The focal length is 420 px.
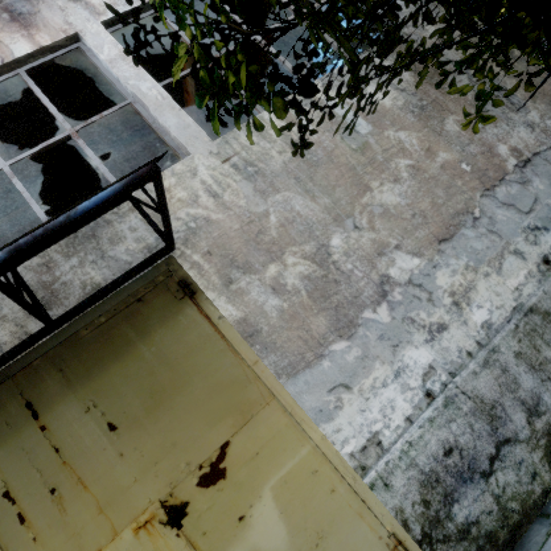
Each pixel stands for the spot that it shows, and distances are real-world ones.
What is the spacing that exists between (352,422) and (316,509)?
0.87 meters

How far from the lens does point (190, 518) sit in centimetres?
376

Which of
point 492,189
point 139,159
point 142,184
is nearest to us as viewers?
point 142,184

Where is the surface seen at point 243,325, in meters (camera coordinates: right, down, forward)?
(-0.35, 0.54, 4.53)

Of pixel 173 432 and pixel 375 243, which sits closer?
pixel 173 432

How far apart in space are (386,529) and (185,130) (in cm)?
498

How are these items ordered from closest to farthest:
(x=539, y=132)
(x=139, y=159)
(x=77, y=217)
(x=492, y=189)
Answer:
1. (x=77, y=217)
2. (x=492, y=189)
3. (x=539, y=132)
4. (x=139, y=159)

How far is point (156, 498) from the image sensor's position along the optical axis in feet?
12.4

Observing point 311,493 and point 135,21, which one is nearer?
point 135,21

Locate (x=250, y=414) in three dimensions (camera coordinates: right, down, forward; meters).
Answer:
(-0.25, 1.36, 4.17)

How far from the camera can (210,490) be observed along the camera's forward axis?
387 cm

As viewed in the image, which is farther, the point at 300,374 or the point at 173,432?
the point at 300,374

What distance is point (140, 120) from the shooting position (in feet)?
35.8

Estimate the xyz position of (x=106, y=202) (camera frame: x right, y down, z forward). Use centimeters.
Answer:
(-132, -57, 325)

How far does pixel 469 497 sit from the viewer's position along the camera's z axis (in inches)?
164

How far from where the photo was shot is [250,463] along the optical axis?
400 centimetres

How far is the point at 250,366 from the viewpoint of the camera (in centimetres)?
434

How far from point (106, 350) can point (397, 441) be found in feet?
10.0

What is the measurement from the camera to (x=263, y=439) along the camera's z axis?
4.09 metres

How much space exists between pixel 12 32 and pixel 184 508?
21.1ft

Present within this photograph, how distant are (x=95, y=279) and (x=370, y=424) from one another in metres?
3.26

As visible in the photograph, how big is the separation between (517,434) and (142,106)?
19.5 feet

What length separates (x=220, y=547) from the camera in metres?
3.71
